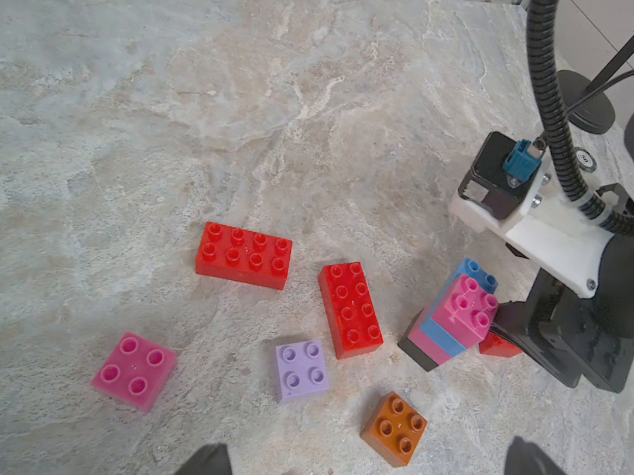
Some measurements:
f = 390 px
[request] If you stood in front of the camera looking at it, would the pink brick near 130,379 be on your left?
[reply] no
[request] Suppose a hand passes sideways just in front of the lens, blocking the pink brick near 130,379 later than the orange-brown brick near 392,432. From which side, left or right, did it enter?
[reply] right
